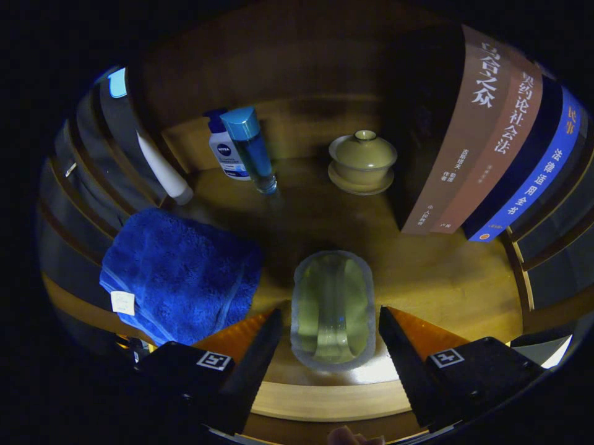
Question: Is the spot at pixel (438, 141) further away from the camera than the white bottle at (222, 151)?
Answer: no

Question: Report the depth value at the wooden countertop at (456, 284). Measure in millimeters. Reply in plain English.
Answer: From the viewpoint of this photo, the wooden countertop at (456, 284) is 157 millimeters away.

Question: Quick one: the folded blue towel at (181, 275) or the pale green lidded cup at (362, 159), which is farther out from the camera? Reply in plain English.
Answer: In this photo, of the pale green lidded cup at (362, 159) and the folded blue towel at (181, 275), the more distant one is the pale green lidded cup.

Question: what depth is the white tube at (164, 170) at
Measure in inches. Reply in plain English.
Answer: Relative to the camera, the white tube at (164, 170) sits at a depth of 9.5 inches.

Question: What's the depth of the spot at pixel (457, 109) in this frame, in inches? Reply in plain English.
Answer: From where the picture was taken, the spot at pixel (457, 109) is about 2.8 inches away.

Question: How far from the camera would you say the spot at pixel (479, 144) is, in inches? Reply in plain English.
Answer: The depth of the spot at pixel (479, 144) is 3.4 inches.

